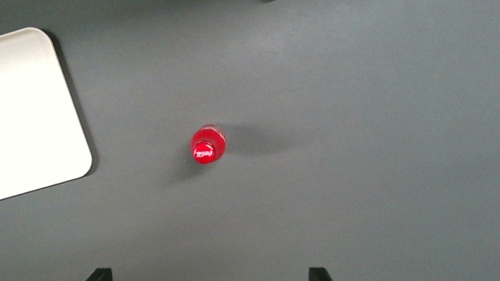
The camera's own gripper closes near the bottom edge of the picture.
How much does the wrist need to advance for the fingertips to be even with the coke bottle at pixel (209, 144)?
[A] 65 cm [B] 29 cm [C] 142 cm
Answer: B
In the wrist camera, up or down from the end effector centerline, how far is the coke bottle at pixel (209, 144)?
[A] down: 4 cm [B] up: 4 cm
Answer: B
